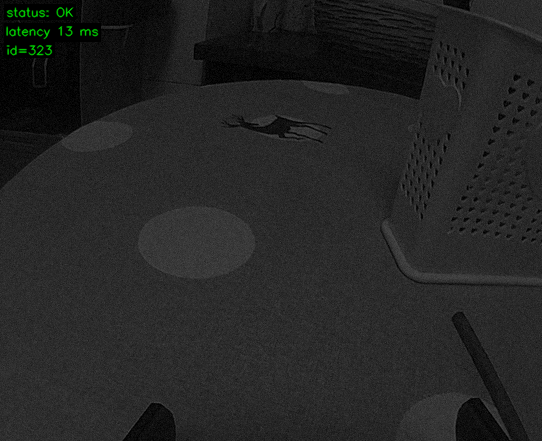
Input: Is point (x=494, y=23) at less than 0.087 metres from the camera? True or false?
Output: False
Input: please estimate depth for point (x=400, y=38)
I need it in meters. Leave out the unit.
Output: 0.726
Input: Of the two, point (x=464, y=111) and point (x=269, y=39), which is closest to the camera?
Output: point (x=464, y=111)
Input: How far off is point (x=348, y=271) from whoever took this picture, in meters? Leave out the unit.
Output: 0.230
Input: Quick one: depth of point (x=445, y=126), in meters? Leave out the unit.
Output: 0.191
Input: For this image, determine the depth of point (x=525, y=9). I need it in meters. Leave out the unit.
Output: 0.910
